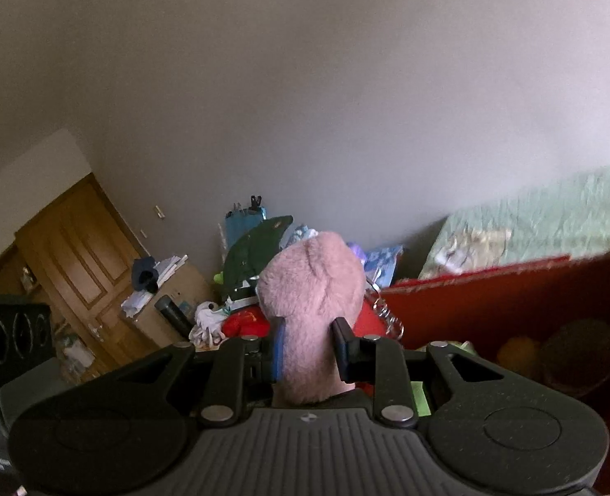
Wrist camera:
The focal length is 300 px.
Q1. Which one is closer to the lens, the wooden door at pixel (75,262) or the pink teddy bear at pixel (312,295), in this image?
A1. pink teddy bear

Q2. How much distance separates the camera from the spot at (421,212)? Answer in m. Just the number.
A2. 0.689

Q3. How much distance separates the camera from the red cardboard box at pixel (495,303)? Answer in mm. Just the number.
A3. 242

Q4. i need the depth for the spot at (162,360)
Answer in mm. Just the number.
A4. 78

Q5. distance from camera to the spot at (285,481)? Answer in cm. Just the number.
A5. 3.9

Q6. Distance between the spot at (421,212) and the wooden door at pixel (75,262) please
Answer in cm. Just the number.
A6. 244.2

